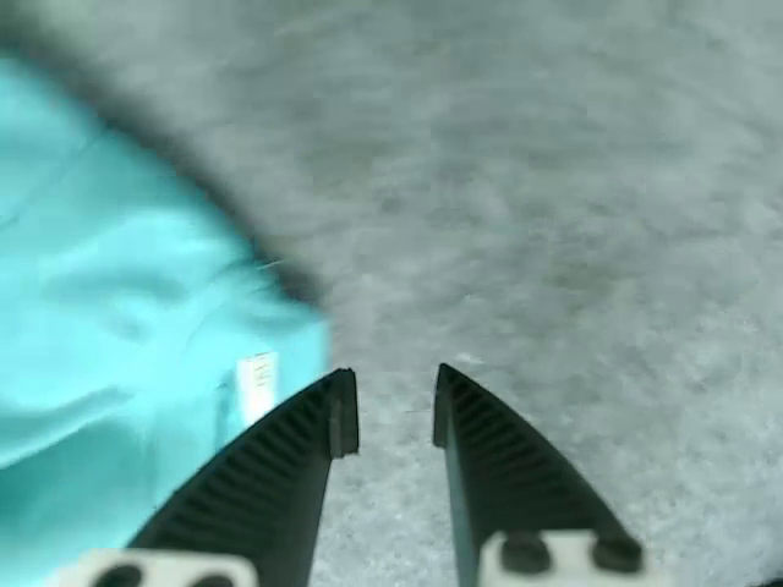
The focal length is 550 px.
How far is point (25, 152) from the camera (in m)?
0.124
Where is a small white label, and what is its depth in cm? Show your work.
Position in the image: (257, 372)
Opposite edges: (239, 388), (275, 388)
Size in pixels = 275 - 239 = 36 px
Actual size ~ 1.1 cm
Distance = focal length * actual size / size in pixels = 550 * 1.1 / 36 = 16.8 cm
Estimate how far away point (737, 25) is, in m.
0.138
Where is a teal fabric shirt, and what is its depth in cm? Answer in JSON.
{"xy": [137, 299], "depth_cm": 13.7}
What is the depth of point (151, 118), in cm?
14.2
